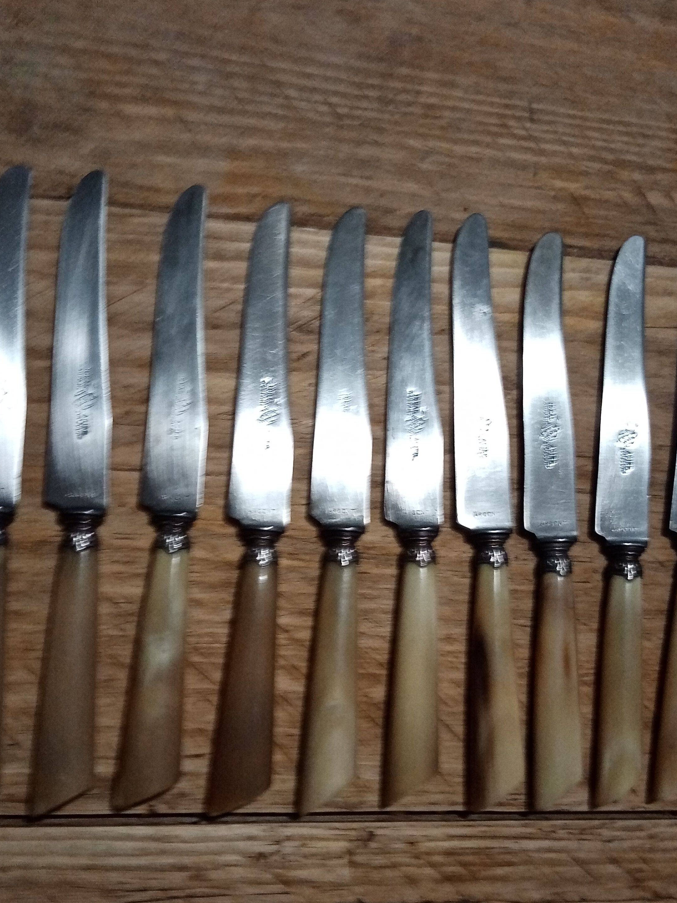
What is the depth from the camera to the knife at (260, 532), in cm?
37.3
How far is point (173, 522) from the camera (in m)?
0.359
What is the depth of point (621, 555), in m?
0.396
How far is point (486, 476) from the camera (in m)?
0.384
